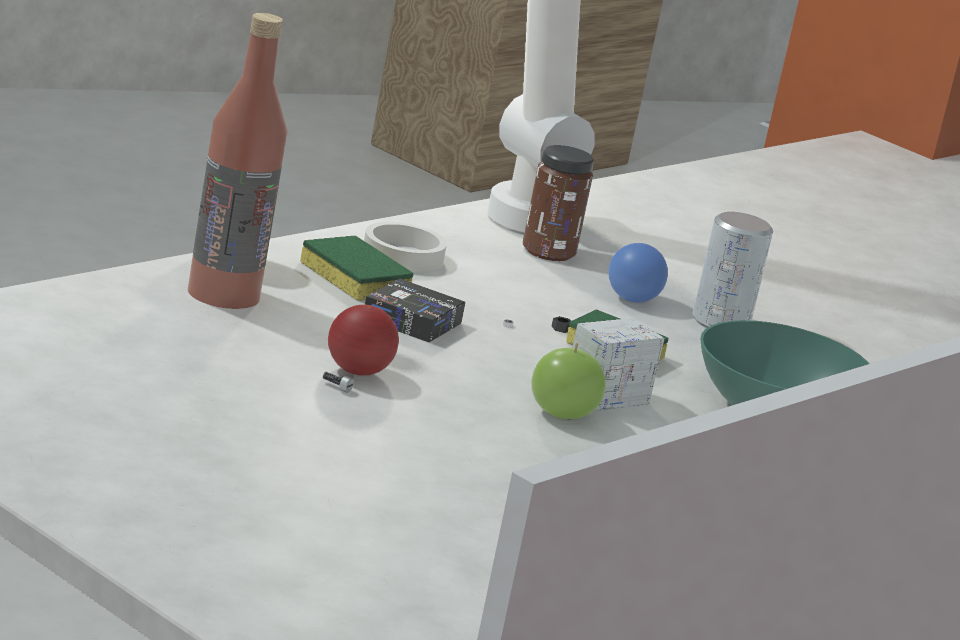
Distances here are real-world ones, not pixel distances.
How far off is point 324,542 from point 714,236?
785 mm

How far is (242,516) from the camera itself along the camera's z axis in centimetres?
222.1

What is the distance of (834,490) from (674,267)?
0.982 metres

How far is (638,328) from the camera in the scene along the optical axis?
260.3cm

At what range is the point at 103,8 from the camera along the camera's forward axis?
5.695 m

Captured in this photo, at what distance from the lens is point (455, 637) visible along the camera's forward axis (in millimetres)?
2092

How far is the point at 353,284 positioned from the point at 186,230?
2.369 metres

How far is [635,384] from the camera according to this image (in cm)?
259.5

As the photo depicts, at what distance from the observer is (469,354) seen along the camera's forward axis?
8.708ft

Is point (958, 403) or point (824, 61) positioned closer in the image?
point (958, 403)

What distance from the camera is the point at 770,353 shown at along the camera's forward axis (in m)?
2.723

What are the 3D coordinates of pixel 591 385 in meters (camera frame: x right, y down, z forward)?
(0.109, 0.064, 2.512)

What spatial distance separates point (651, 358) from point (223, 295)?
17.44 inches

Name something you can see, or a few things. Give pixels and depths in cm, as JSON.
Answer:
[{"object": "jar", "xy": [558, 203], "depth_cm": 292.9}, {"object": "ball", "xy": [638, 272], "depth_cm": 284.4}]

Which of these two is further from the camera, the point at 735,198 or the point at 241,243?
the point at 735,198

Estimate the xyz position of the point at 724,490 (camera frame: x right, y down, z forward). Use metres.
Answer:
(0.183, 0.127, 1.927)

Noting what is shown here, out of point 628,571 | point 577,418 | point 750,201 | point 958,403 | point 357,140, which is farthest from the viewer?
point 357,140

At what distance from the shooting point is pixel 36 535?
2134mm
